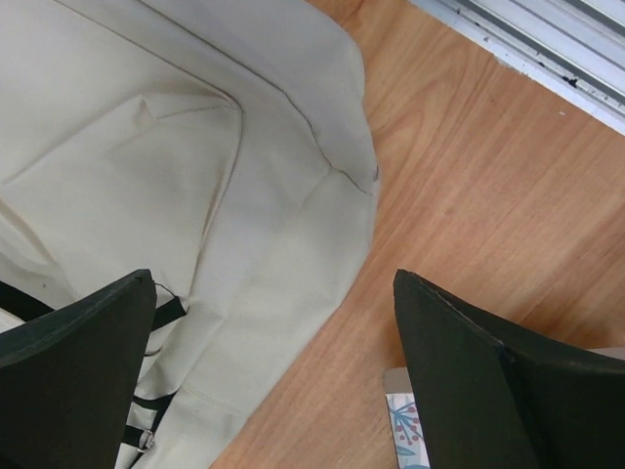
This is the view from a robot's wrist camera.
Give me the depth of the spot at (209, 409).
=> about 24.2 cm
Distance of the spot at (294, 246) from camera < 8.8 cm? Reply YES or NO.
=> NO
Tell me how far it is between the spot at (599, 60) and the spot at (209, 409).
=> about 27.2 cm
